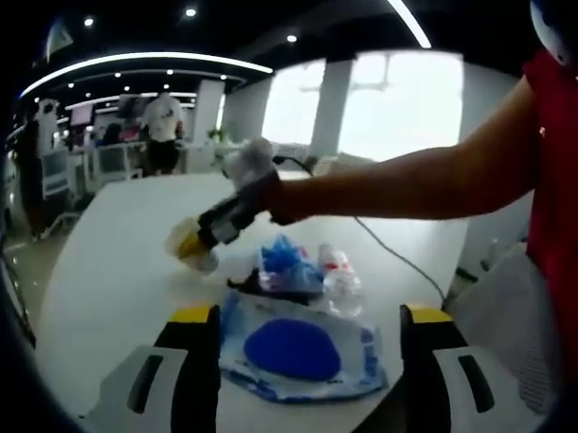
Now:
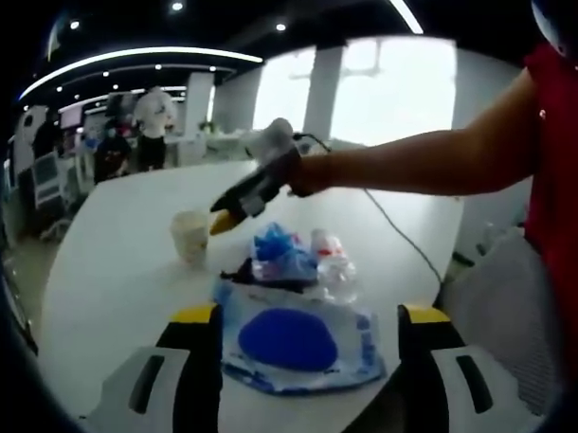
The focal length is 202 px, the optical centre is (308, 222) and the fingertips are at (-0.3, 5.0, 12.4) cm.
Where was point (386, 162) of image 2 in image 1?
[379, 182]
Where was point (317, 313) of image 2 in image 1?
[322, 325]
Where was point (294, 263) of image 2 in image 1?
[300, 276]
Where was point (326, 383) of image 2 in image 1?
[329, 393]
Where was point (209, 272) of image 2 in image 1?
[216, 280]
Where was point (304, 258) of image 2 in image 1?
[311, 271]
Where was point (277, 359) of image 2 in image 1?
[281, 368]
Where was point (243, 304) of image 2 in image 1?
[250, 314]
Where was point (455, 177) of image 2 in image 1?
[452, 195]
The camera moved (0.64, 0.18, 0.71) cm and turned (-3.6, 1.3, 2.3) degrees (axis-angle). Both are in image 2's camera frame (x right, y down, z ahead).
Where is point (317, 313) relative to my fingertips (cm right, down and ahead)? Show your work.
Same point in image 1: (322, 325)
Lens distortion: small
Without the rotation = (322, 325) rotated by (3.6, -1.3, -2.3) degrees = (321, 309)
Shift in x = 321 - 317 = 4 px, too small to triangulate
Depth ~ 24.0 cm
Right of the camera ~ 1.2 cm
Down from the camera ~ 11.6 cm
From the fingertips = (right, down, depth) - fingertips = (1.2, 11.6, 24.0) - (-0.3, 5.0, 12.4) = (1.5, 6.6, 11.6) cm
If I closed now, would that point be between the fingertips? no
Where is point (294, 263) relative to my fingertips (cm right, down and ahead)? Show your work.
Same point in image 1: (300, 276)
Lens distortion: small
Without the rotation = (300, 276) rotated by (3.6, -1.3, -2.3) degrees = (297, 263)
Shift in x = 297 - 294 = 3 px, too small to triangulate
Depth ~ 29.3 cm
Right of the camera ~ -2.1 cm
Down from the camera ~ 6.1 cm
From the fingertips = (right, down, depth) - fingertips = (-2.1, 6.1, 29.3) - (-0.3, 5.0, 12.4) = (-1.8, 1.1, 16.9) cm
If I closed now, would that point be between the fingertips? no
